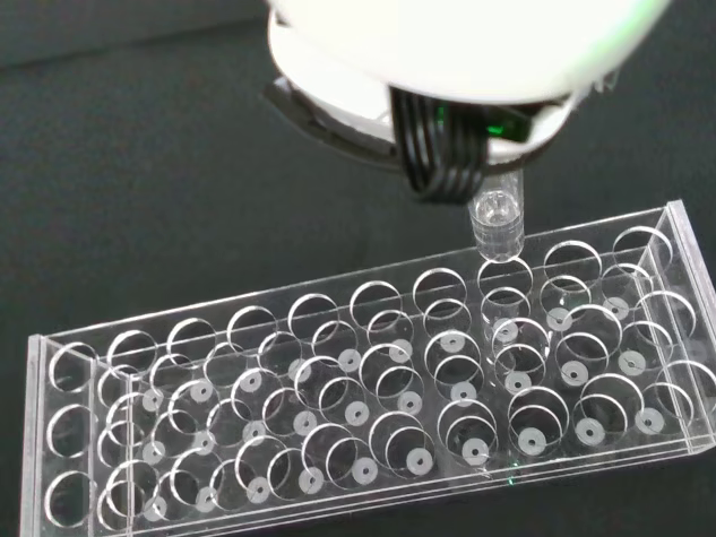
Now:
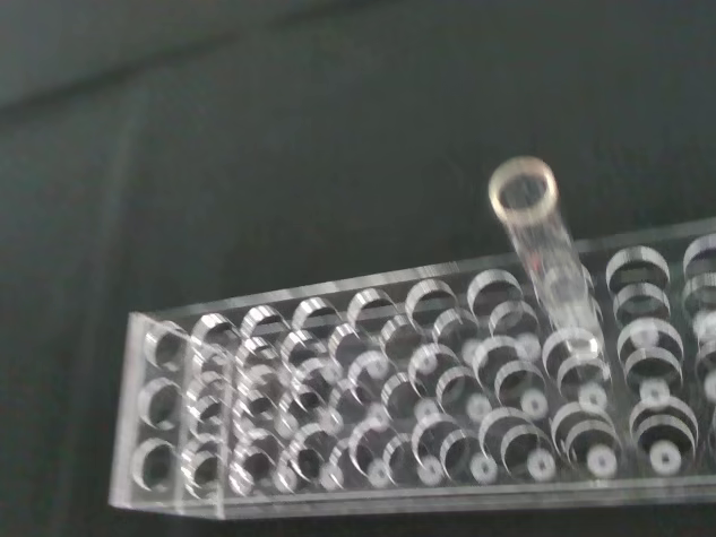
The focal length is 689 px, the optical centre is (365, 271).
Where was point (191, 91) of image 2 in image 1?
[48, 103]
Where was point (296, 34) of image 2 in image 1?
[170, 52]
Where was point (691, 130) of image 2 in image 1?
[561, 182]
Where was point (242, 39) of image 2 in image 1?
[108, 51]
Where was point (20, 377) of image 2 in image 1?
out of view
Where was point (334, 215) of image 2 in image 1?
[211, 249]
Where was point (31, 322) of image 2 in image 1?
out of view
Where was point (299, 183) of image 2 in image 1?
[172, 213]
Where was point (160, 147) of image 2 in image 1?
[9, 164]
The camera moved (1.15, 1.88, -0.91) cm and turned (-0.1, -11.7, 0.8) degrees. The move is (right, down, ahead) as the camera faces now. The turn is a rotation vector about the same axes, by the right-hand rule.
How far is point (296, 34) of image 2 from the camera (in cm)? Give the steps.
Same point in image 1: (170, 52)
Lens distortion: small
Corrected for the turn = (170, 52) rotated by (0.1, 11.7, -0.8) degrees = (313, 60)
Shift in y = 60 - 34 = 26 px
Pixels from centre = 60 - 271 = -211 px
Depth = (focal length * move down - pixels from centre * move ahead) / shift = (689 * 1.88 - (-211) * (-0.91)) / 26 = (1295.32 - 192.01) / 26 = 1103.31 / 26 = 42.4 cm
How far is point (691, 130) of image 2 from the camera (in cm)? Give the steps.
Same point in image 1: (561, 182)
Lens distortion: small
Corrected for the turn = (561, 182) rotated by (0.1, 11.7, -0.8) degrees = (724, 169)
Shift in y = 169 - 130 = 39 px
Pixels from centre = 169 - 271 = -102 px
Depth = (focal length * move down - pixels from centre * move ahead) / shift = (689 * 1.88 - (-102) * (-0.91)) / 39 = (1295.32 - 92.82) / 39 = 1202.5 / 39 = 30.8 cm
